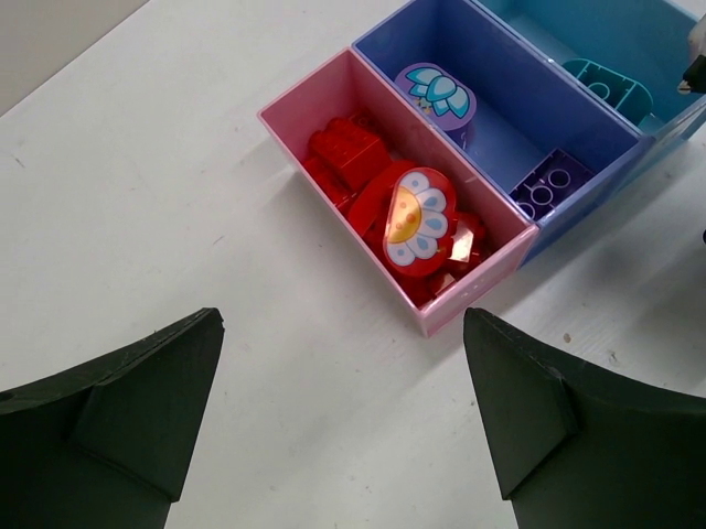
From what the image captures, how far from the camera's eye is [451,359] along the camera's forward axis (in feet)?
0.895

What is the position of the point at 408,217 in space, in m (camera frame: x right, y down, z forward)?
(0.029, -0.030, 0.242)

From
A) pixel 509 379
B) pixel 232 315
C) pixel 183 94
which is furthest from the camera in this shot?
pixel 183 94

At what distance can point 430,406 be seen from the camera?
0.267 metres

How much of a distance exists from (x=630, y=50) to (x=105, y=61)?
447mm

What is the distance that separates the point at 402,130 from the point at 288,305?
141 millimetres

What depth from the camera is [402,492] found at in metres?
0.256

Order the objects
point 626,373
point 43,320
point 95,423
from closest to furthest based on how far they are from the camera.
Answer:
point 95,423 < point 626,373 < point 43,320

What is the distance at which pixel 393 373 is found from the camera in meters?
0.277

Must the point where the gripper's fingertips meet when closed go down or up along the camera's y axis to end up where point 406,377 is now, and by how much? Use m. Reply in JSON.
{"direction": "down", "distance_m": 0.052}

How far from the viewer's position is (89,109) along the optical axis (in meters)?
0.399

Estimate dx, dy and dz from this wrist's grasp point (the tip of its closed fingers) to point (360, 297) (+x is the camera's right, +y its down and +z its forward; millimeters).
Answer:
(9, 2, 147)

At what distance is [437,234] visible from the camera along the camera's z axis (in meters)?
0.245

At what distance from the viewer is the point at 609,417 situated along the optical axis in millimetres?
63

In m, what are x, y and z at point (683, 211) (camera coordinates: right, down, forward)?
(0.209, -0.038, 0.273)

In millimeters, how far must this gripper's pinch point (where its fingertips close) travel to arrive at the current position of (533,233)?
116

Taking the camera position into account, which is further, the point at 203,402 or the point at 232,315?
the point at 232,315

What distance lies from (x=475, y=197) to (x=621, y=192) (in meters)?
0.114

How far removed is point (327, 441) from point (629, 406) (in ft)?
0.766

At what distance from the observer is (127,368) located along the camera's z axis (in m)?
0.092

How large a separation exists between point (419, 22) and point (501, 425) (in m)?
0.273

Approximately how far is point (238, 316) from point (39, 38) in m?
0.332

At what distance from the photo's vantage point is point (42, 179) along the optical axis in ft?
1.262

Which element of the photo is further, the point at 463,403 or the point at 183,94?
the point at 183,94

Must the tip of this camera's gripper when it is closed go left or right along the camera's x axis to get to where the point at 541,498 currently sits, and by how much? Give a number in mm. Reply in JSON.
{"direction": "right", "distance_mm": 44}

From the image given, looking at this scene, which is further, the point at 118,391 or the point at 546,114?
the point at 546,114

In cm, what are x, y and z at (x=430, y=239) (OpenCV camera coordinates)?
(4.2, -1.7, 24.4)
